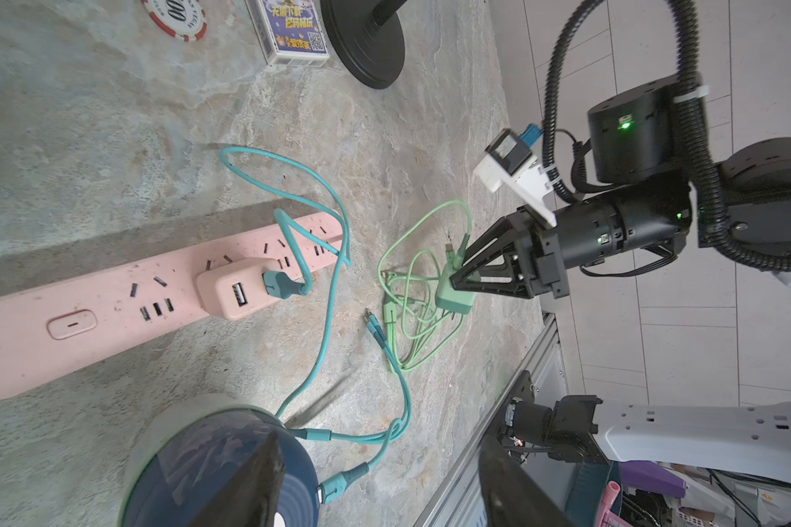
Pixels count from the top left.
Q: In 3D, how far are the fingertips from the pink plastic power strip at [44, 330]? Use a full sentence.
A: The pink plastic power strip is located 177mm from the end effector's fingertips.
